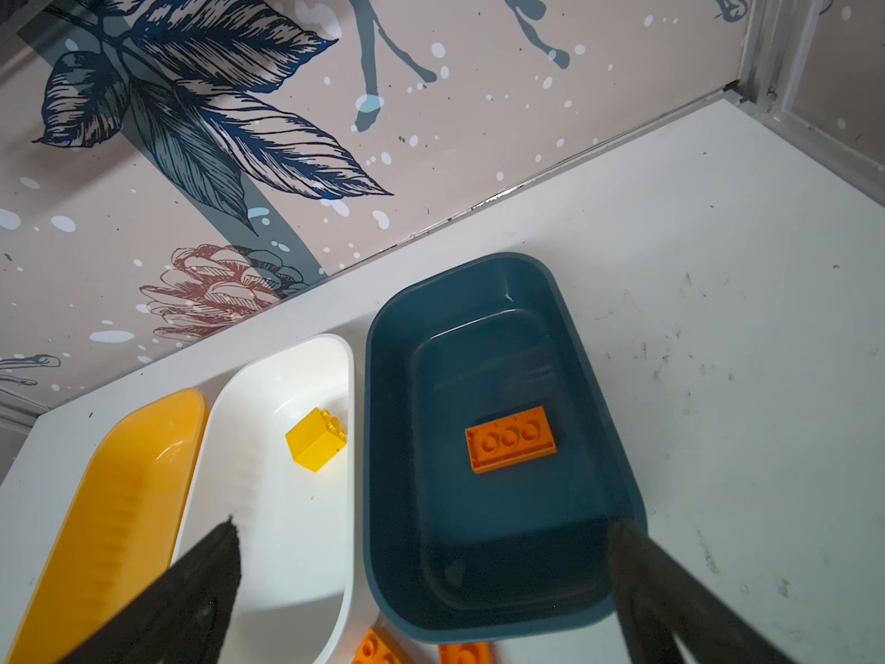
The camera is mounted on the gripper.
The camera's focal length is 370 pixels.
1. Must the end effector translate rightward to align with the teal tray at (389, 403)?
No.
2. What's the lateral misalignment of the orange brick at (509, 440) relative to the jaws in millimetres? Roughly is fine.
64 millimetres right.
